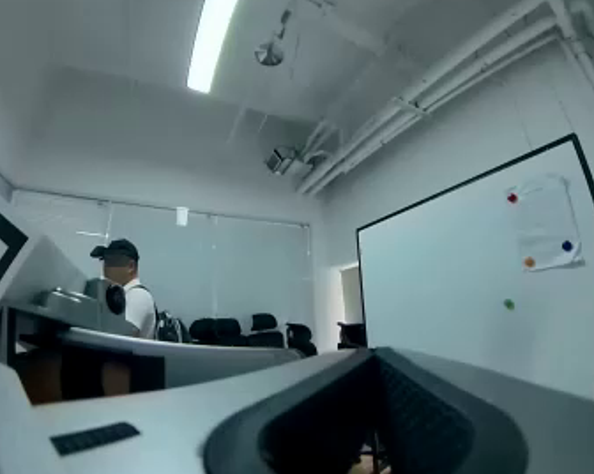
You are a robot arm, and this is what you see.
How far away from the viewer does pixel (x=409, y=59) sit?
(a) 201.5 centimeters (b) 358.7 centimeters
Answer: a
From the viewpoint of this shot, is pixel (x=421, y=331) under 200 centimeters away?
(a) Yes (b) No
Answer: a
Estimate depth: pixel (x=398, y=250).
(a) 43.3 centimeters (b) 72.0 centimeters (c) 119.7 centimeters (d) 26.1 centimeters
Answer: c
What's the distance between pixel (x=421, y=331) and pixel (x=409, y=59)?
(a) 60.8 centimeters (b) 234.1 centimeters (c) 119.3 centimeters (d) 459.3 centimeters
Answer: b
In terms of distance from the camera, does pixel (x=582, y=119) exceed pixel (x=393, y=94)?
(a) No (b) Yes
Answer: a
